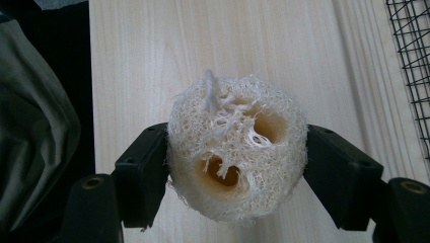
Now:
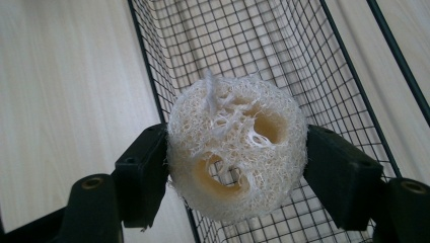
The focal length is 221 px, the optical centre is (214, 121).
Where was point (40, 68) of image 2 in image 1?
out of view
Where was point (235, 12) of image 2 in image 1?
out of view
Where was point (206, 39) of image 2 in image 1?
out of view
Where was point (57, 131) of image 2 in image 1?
[190, 55]
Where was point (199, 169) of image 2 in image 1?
moved
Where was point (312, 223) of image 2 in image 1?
out of view
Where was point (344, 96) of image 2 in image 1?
out of view
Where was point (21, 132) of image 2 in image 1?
[138, 48]
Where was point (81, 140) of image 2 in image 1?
[226, 74]
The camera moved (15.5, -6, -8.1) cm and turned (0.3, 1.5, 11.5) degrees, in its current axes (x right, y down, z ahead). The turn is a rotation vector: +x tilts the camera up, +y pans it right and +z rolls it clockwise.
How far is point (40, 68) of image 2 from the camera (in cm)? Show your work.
In image 1: out of view, so can't triangulate
Estimated depth: about 27.9 cm
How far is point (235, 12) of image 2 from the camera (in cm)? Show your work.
In image 1: out of view, so can't triangulate
Estimated depth: about 25.8 cm
